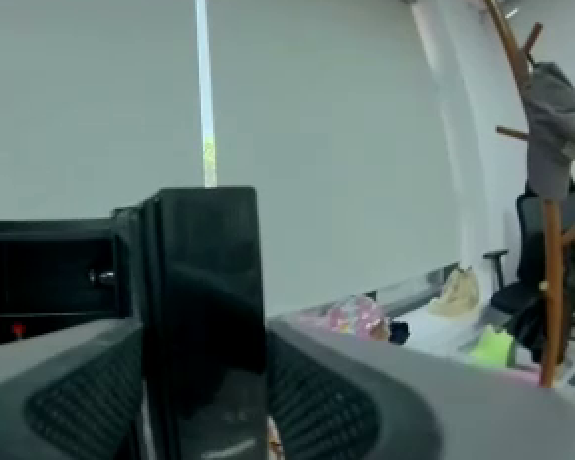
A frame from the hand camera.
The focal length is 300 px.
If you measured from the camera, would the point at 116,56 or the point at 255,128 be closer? point at 116,56
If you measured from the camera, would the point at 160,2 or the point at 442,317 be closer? point at 160,2
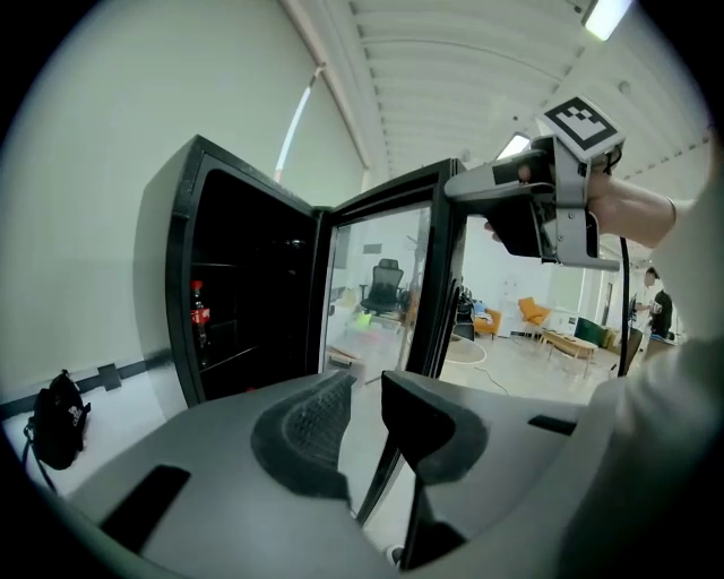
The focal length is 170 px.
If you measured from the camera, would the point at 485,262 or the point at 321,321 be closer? point at 321,321
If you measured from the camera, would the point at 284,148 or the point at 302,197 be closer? point at 284,148
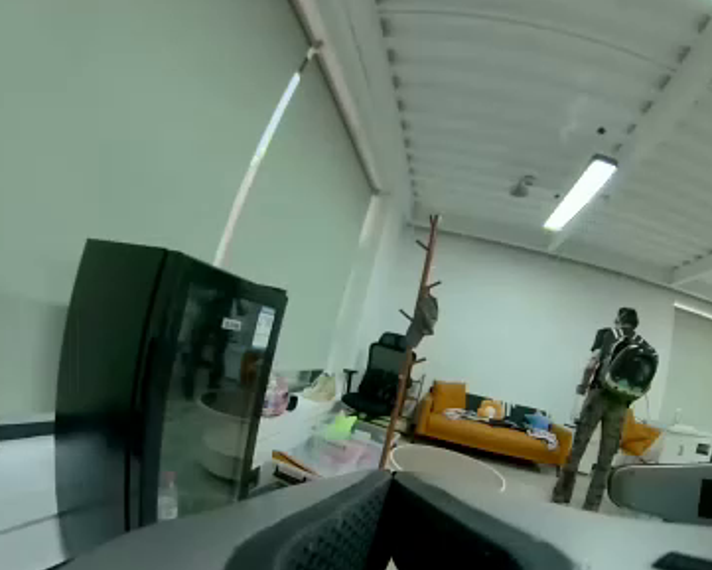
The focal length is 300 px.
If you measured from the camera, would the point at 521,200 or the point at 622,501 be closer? point at 622,501
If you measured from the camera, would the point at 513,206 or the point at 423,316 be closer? point at 423,316
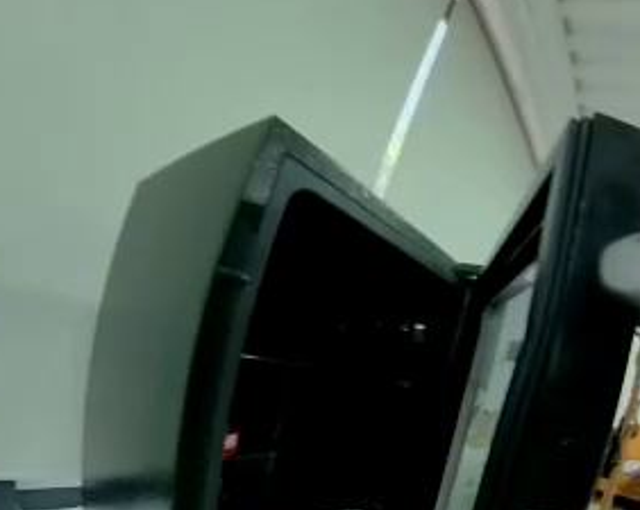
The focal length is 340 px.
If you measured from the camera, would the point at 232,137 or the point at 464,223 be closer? point at 232,137
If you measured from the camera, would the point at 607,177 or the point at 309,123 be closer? point at 607,177
